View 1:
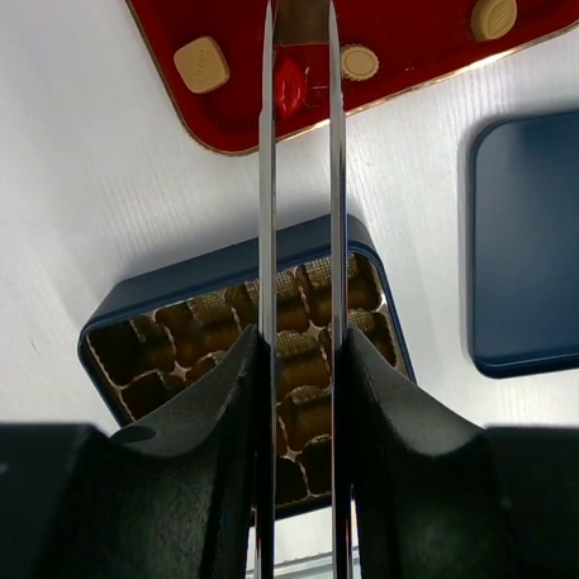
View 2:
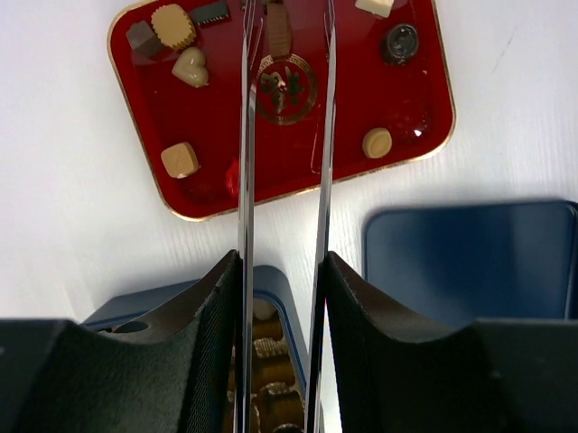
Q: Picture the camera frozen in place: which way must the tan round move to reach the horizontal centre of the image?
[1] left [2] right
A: [1]
